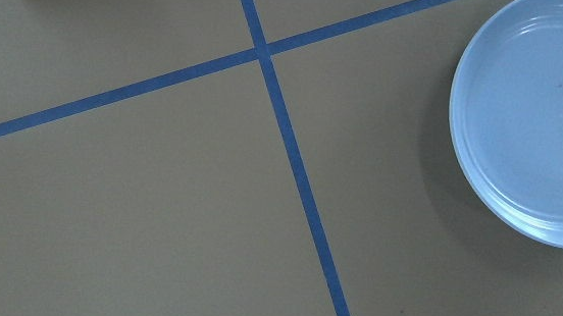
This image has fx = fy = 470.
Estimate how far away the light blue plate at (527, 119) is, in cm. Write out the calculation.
Physical size ≈ 17.1 cm
Edges: (513, 1), (513, 227)
Size in pixels = 227 - 1 = 226 px
Distance from the camera = focal length × physical size / size in pixels = 470 × 17.1 / 226 = 35.6 cm
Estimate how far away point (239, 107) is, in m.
0.379
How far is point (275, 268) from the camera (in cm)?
37.4
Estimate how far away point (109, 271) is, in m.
0.373
